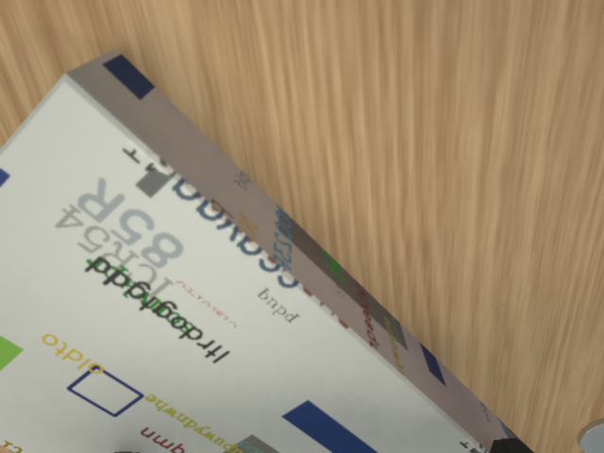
camera depth of pixel <399, 48> (metres): 0.09
Euclidean the box at <189, 301>–pixel <576, 176> (metres): 0.09
the box at <189, 301> depth (from camera) (metres): 0.09
pixel <576, 176> depth (from camera) (metres): 0.11
